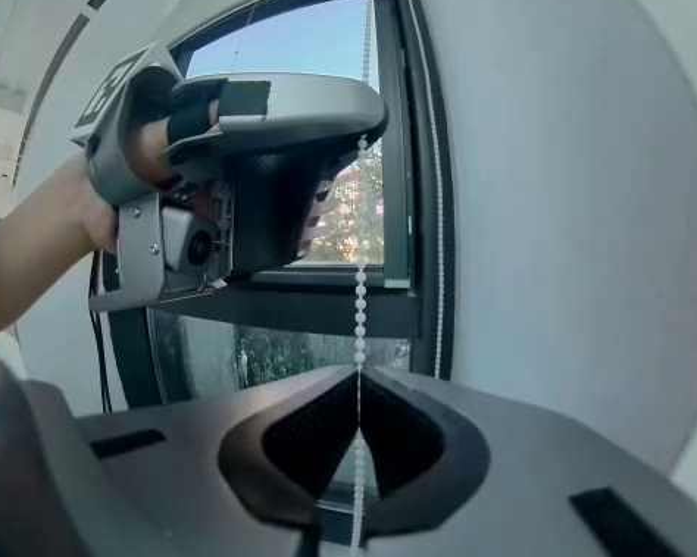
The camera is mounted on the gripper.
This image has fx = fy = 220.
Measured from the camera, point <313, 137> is 10.4 cm away.
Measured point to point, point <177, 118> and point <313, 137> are 8.5 cm apart.
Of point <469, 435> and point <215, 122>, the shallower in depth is point <469, 435>.
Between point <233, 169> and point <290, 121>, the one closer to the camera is point <290, 121>.
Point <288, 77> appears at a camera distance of 9.0 cm.
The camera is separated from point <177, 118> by 9.3 cm.
